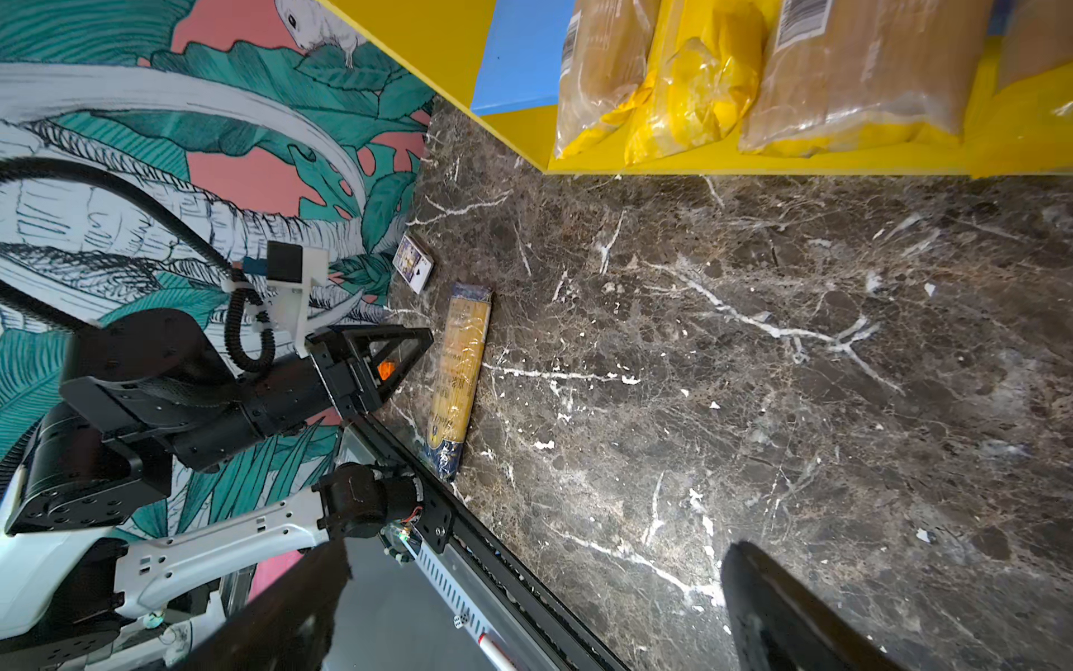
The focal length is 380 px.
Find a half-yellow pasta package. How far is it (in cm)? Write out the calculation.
Pixel: (694, 96)
Edges: (648, 73), (755, 96)
Span in the image = sqrt((755 - 648)**2 + (96 - 73)**2) = 109 px
Actual span ~ 6.4 cm
Depth = focal length * actual span / span in the image = 380 * 6.4 / 109 = 22.3 cm
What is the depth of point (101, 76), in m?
0.470
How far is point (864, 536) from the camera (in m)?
0.271
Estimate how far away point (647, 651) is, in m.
0.357
